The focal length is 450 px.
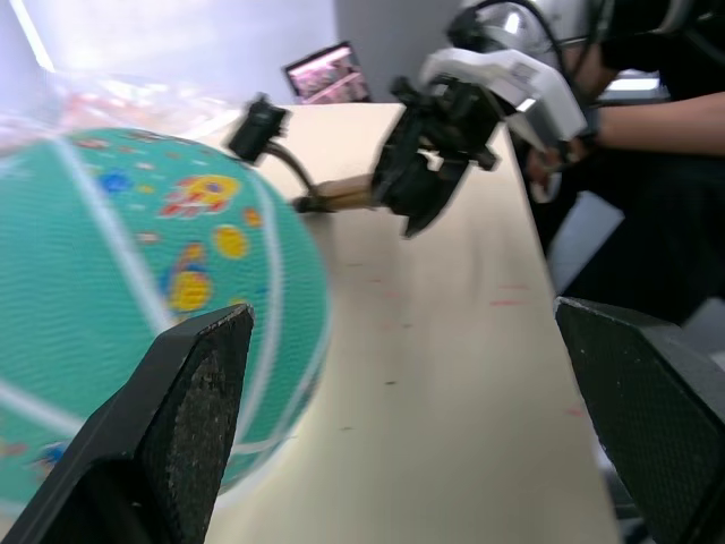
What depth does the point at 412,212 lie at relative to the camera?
0.919 feet

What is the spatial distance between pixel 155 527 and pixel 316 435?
0.622 feet

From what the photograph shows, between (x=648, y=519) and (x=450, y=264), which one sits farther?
(x=450, y=264)

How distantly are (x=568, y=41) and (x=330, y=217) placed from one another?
0.768 feet

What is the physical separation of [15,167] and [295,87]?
865 millimetres

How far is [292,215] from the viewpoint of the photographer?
0.208 meters

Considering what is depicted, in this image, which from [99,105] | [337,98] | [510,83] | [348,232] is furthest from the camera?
[337,98]

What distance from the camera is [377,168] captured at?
0.284 metres

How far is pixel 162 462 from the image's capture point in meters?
0.060

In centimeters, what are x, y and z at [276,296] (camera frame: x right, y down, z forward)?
(-3.4, 0.9, 17.7)

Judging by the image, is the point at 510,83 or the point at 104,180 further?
the point at 510,83

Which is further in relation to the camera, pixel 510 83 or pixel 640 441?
pixel 510 83

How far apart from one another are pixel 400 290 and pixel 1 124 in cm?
60.5

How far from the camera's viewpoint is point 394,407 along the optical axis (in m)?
0.255

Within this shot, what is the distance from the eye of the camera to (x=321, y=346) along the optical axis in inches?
7.57

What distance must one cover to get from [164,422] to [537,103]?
0.233 m

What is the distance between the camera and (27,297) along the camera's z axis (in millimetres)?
139

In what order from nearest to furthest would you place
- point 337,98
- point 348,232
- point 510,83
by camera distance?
point 510,83 < point 348,232 < point 337,98

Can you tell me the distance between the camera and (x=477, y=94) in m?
0.256

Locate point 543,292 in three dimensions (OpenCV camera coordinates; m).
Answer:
(0.132, 0.014, 0.326)

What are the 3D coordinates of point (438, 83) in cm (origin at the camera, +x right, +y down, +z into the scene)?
(4.7, -11.7, 27.3)

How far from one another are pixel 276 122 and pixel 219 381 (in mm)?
158

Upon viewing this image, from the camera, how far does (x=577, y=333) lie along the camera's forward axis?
0.095 meters
